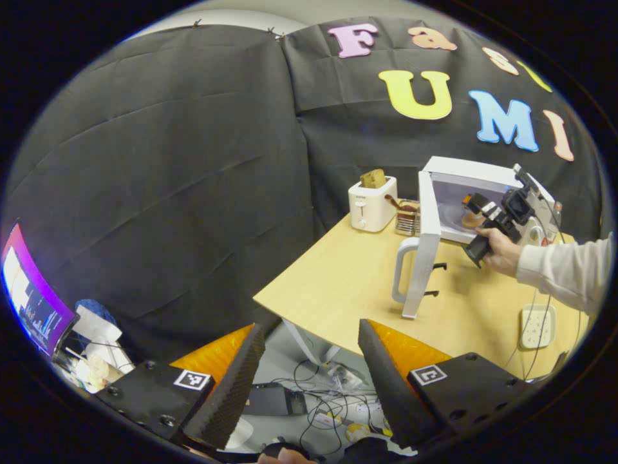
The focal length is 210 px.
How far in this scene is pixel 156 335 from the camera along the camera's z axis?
0.603 metres

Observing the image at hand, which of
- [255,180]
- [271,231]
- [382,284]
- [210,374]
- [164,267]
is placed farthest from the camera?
[271,231]

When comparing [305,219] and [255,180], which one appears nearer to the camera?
[255,180]

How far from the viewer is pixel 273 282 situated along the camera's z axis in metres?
0.632

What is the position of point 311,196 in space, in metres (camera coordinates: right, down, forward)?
(0.015, -0.252, 1.279)

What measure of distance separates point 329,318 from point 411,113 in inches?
41.36

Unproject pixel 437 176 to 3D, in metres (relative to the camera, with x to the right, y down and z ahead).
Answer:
(0.393, -0.193, 0.517)

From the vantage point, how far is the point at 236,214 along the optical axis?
2.814 feet

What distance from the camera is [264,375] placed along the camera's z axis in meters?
1.076

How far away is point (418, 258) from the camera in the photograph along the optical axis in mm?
296

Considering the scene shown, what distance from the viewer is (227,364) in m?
0.079

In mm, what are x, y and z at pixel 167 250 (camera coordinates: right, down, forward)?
(-535, 77, 640)

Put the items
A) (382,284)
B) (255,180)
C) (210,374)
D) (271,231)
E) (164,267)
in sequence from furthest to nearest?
(271,231) > (255,180) > (164,267) > (382,284) > (210,374)

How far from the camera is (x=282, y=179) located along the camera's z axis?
1012mm

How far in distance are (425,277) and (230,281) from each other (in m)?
0.841

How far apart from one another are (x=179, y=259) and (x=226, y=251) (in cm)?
22.0

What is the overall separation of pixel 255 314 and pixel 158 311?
1.880 ft

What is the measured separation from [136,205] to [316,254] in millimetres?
683

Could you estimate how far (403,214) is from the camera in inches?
27.39

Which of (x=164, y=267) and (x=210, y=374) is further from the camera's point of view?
(x=164, y=267)

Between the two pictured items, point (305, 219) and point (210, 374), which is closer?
point (210, 374)

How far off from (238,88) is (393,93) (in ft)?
2.403

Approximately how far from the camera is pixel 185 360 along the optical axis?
75 mm
